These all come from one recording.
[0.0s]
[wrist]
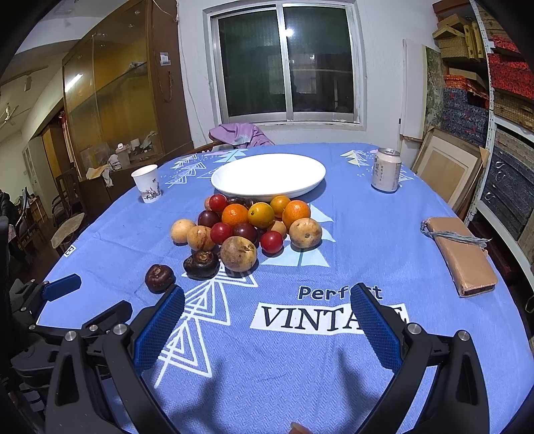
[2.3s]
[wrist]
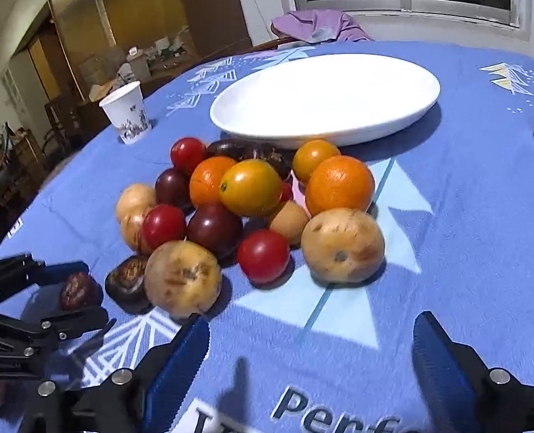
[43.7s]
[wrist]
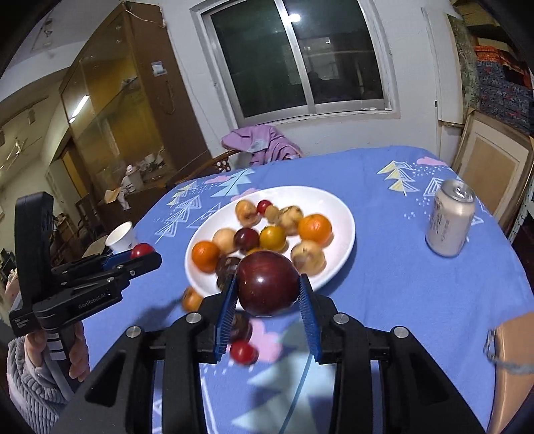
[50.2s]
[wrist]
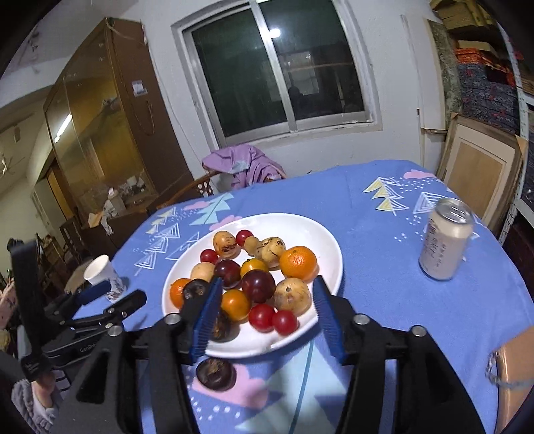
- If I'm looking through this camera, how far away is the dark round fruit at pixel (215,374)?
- 0.5 feet.
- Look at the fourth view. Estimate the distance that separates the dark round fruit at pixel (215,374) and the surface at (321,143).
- 4.3 feet.
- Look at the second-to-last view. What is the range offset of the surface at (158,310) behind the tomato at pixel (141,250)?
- 0.3 feet.
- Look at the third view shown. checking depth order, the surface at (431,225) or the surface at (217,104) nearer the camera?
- The surface at (431,225).
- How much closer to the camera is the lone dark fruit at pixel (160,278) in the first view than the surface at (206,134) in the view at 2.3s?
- 0.4 feet.
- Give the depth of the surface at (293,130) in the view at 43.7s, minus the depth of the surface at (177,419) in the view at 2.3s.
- 3.7 feet.
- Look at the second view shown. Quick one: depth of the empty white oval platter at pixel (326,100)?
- 1.1 feet.
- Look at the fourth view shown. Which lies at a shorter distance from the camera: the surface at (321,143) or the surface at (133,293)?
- The surface at (133,293).
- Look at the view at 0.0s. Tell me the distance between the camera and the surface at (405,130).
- 3.9 feet.
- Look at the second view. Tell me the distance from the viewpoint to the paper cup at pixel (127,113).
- 1.3 feet.
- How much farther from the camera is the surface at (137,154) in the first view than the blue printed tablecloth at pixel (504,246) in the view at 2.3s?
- 3.8 feet.
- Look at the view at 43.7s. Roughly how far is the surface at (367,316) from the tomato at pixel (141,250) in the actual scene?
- 0.8 feet.
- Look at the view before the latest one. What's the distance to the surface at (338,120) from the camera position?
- 3.7 feet.
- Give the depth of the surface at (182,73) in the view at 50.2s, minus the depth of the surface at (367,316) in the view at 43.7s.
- 2.7 feet.
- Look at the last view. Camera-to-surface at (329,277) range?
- 0.8 feet.
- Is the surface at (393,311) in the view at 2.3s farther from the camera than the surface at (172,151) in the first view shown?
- No.
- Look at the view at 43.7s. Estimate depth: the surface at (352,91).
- 3.5 feet.
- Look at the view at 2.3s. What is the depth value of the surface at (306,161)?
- 0.7 feet.
